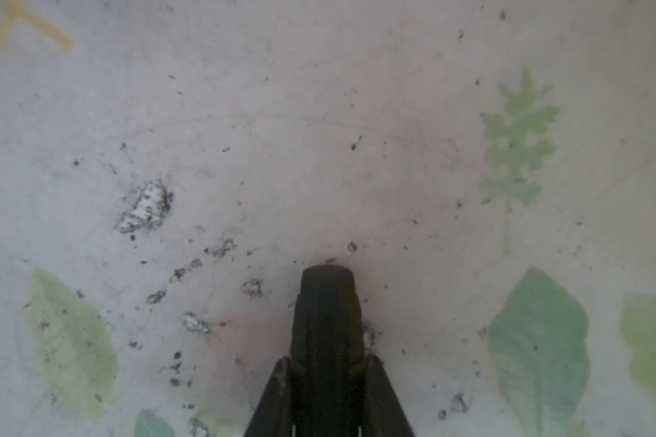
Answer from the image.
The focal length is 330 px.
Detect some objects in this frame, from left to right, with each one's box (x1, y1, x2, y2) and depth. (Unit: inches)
- grey crumb: [115, 180, 174, 234]; 3.6 in
- grey crumb: [182, 311, 212, 335]; 3.8 in
- grey crumb: [240, 278, 262, 297]; 3.7 in
- grey crumb: [450, 392, 469, 413]; 3.9 in

